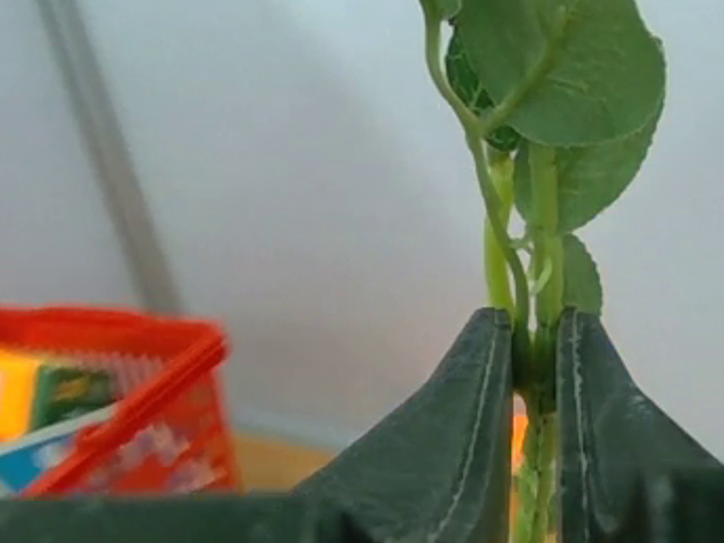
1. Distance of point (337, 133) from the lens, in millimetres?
821
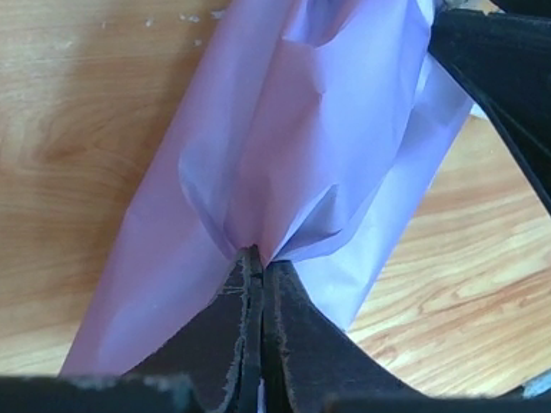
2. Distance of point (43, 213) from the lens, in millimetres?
186
